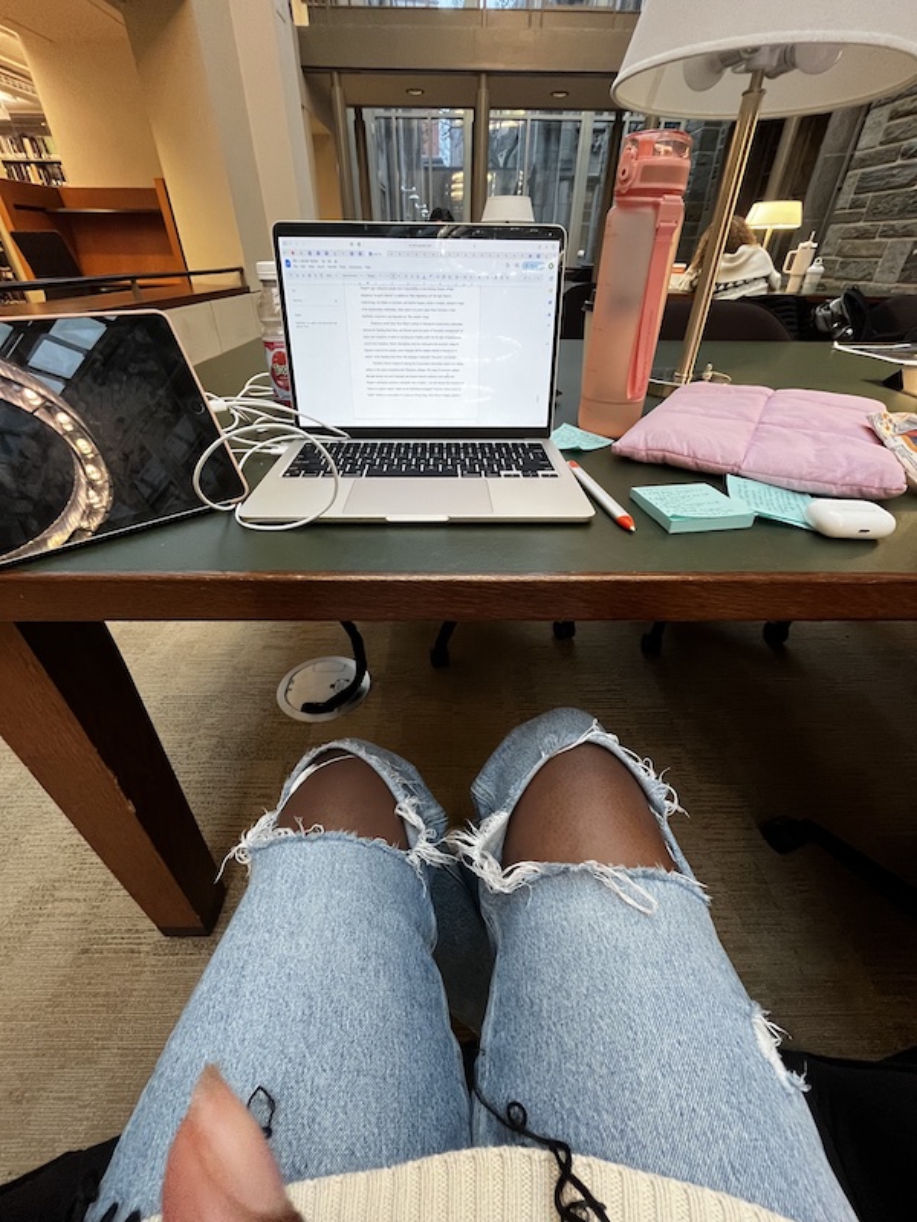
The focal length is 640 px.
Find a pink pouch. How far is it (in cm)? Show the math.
Position in the image: (771, 440)
Opposite edges: (627, 431), (896, 459)
Size in pixels = √((896 - 627)² + (459 - 431)²) = 270 px
True size ≈ 26.0 cm
Depth = focal length · true size / size in pixels = 640 · 26.0 / 270 = 61.6 cm
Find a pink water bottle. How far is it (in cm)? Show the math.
Position in the image: (635, 280)
Opposite edges: (604, 436), (665, 130)
Size in pixels = √((665 - 604)² + (436 - 130)²) = 312 px
True size ≈ 31.0 cm
Depth = focal length · true size / size in pixels = 640 · 31.0 / 312 = 63.6 cm
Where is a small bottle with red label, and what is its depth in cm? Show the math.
Position in the image: (274, 332)
Opposite edges: (265, 261), (283, 402)
Size in pixels = √((283 - 265)² + (402 - 261)²) = 142 px
True size ≈ 17.2 cm
Depth = focal length · true size / size in pixels = 640 · 17.2 / 142 = 77.5 cm
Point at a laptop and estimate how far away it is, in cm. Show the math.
Position in the image: (421, 375)
Opposite edges: (402, 225), (442, 521)
Size in pixels = √((442 - 402)² + (521 - 225)²) = 299 px
True size ≈ 28.9 cm
Depth = focal length · true size / size in pixels = 640 · 28.9 / 299 = 61.9 cm
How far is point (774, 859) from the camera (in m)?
0.91
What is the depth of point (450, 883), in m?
0.60
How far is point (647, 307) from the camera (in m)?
0.64
